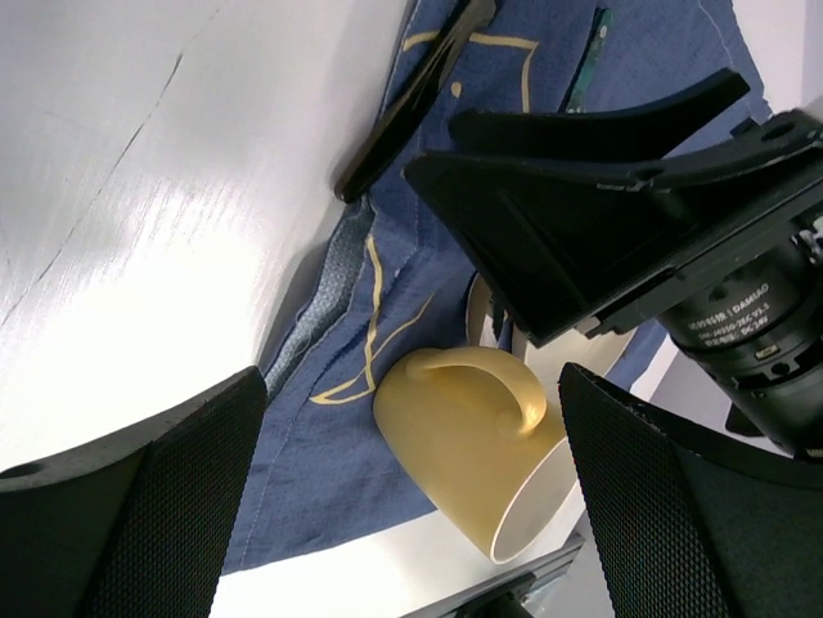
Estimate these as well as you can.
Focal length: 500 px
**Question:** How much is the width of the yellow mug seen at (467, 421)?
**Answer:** around 12.2 centimetres

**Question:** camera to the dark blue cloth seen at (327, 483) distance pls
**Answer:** around 28.3 centimetres

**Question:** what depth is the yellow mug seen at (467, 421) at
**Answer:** around 24.7 centimetres

